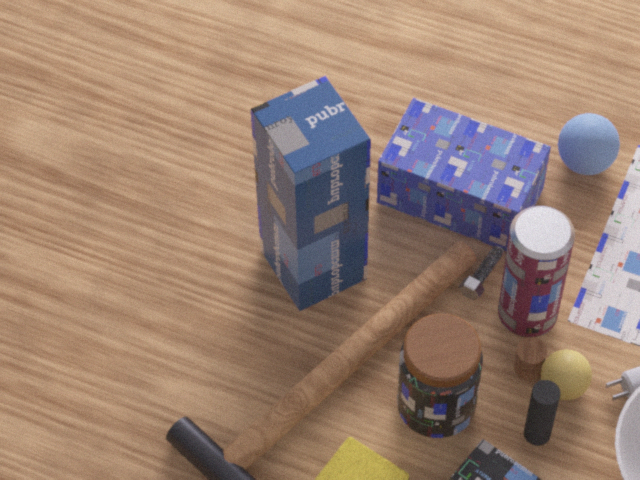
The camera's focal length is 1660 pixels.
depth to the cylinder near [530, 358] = 1.41 meters
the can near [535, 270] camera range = 1.36 meters
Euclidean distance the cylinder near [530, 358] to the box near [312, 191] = 0.24 meters
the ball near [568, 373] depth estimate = 1.39 meters
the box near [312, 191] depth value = 1.33 meters
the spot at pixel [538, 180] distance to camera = 1.49 meters
